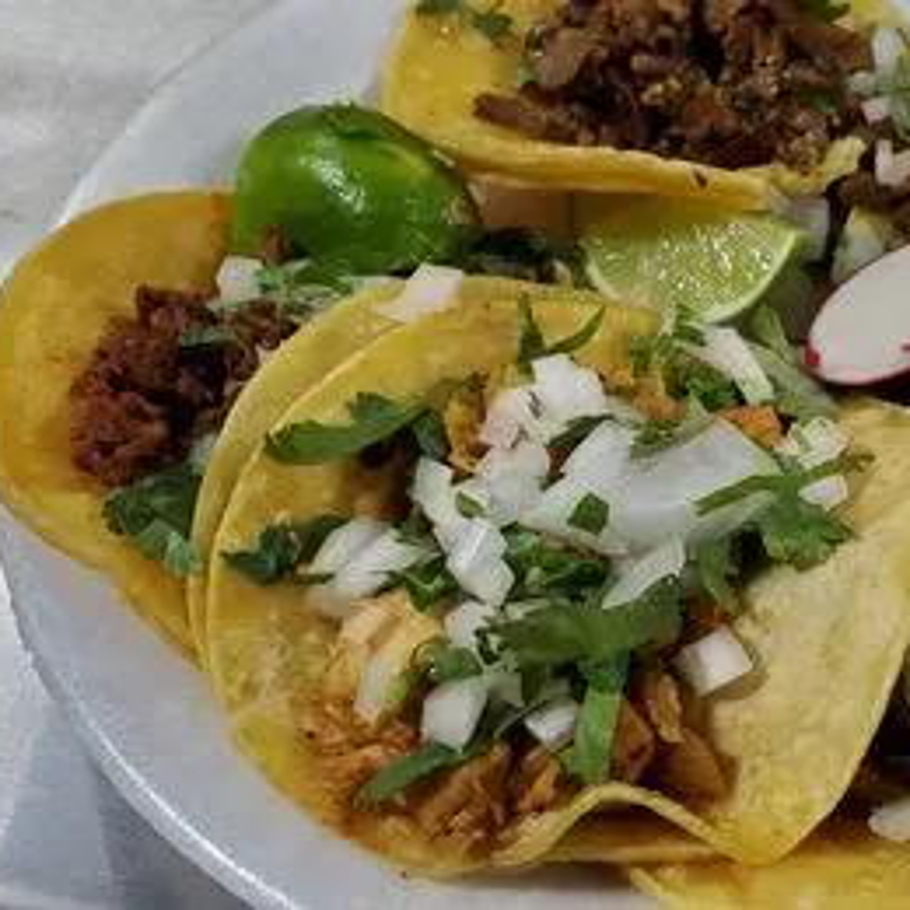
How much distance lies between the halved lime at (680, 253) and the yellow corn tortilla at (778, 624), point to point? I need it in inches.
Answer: 3.5 inches
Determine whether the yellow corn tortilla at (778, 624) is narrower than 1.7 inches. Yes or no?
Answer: no
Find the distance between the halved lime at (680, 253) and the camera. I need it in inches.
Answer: 23.6 inches
